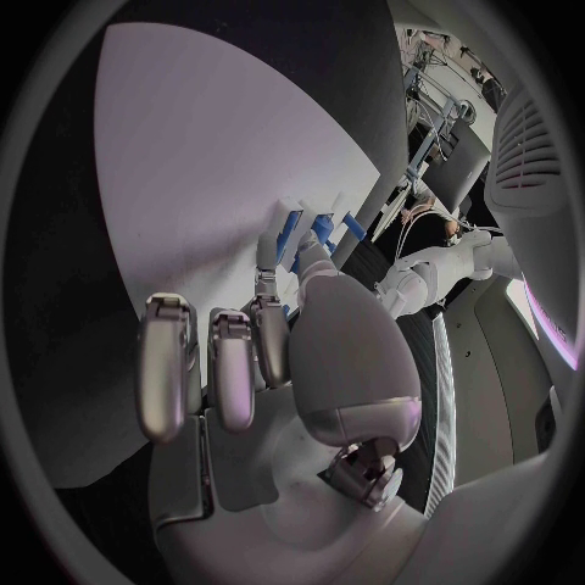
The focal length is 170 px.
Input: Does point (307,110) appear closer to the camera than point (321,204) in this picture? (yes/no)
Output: Yes.
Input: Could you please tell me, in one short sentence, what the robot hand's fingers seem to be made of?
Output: The fingers seem to be made of metal, or of plastic with a metallic finish.
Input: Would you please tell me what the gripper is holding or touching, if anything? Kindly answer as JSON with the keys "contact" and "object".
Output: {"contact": "appears to be touching or holding", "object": "a blue and white item at the fingertips, not clearly identifiable"}
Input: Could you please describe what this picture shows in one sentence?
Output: A fisheye view from a robot's wrist shows its metallic, multi-fingered hand reaching towards some blue and white items at the edge of a pale, flat surface, with another robot arm and some equipment in the background.
